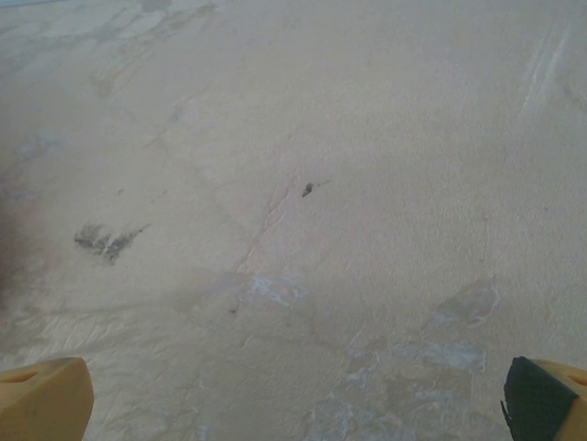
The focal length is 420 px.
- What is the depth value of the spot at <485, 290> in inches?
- Approx. 6.4 in
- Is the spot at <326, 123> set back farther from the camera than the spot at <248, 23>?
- No
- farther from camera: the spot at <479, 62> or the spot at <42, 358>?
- The spot at <479, 62>
